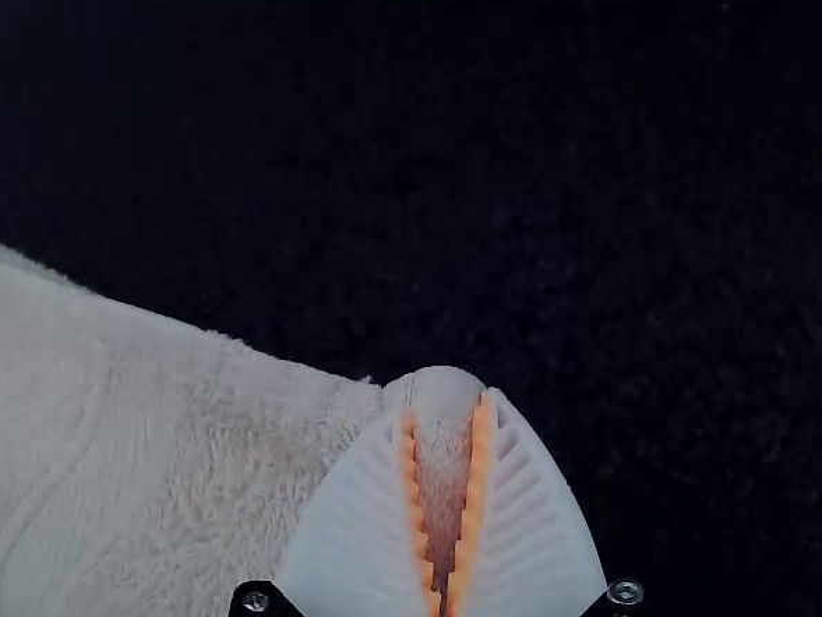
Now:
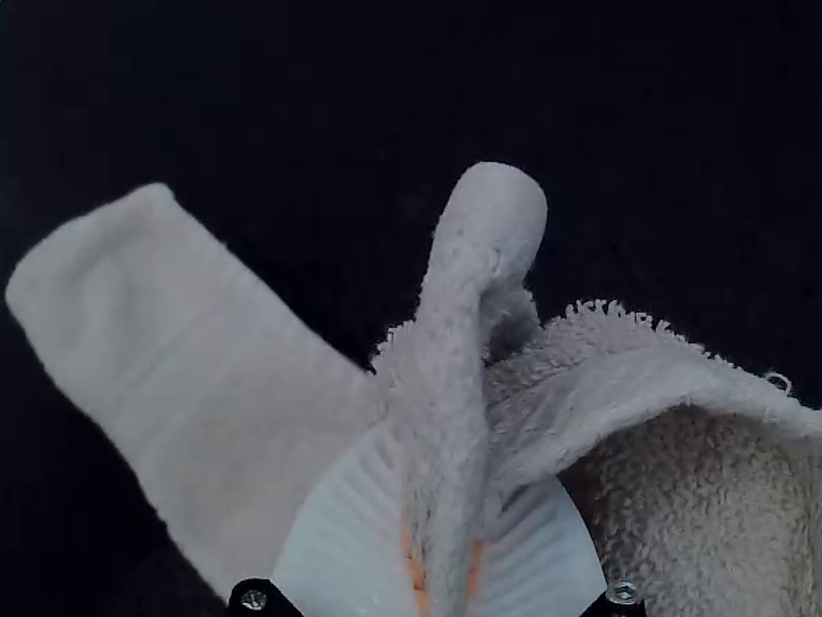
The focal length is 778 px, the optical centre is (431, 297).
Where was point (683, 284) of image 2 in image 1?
[23, 20]
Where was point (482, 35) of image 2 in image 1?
out of view
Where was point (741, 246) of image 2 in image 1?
out of view
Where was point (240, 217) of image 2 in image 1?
out of view
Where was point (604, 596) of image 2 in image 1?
on the gripper
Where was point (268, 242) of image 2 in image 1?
out of view
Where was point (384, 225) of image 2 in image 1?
out of view
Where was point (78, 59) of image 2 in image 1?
out of view
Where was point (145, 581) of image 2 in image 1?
out of view
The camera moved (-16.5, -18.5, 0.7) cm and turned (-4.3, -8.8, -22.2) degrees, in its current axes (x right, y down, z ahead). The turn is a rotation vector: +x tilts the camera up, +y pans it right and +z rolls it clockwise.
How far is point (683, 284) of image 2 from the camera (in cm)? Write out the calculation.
Same point in image 1: (23, 20)
Lens distortion: too large to triangulate
Estimated depth ≈ 26.8 cm
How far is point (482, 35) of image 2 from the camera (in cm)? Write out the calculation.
Same point in image 1: out of view, so can't triangulate
Estimated depth ≈ 33.4 cm
